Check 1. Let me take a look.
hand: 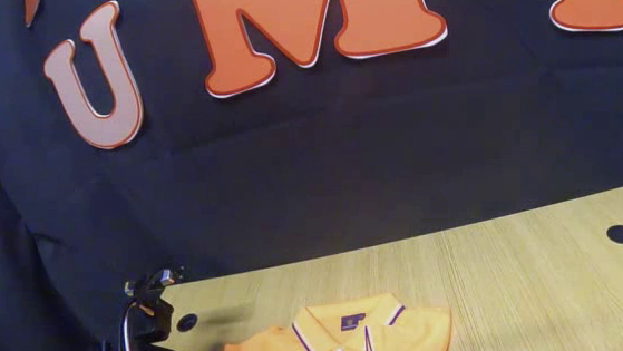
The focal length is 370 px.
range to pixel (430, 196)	59.7 cm.
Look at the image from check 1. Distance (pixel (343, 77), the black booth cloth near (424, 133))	15.9 cm.
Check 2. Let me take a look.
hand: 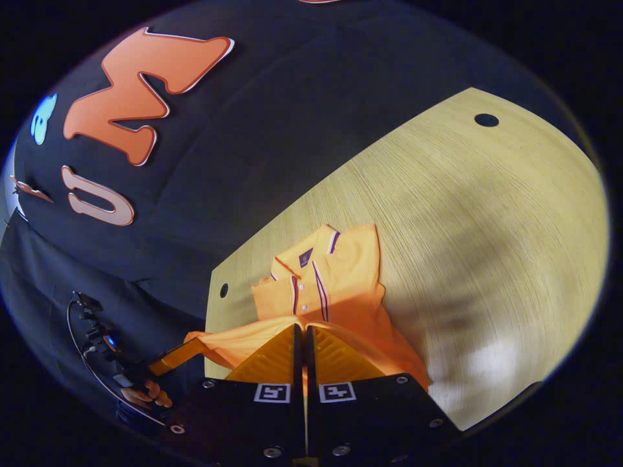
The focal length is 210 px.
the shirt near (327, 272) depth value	34.1 cm.
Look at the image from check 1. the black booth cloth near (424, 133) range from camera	53.2 cm.
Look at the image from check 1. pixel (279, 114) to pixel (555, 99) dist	43.3 cm.
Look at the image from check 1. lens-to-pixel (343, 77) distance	50.1 cm.
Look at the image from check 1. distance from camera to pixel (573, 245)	46.1 cm.
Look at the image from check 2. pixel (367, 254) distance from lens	31.0 cm.
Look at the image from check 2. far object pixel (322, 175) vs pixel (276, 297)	Pixel (322, 175).
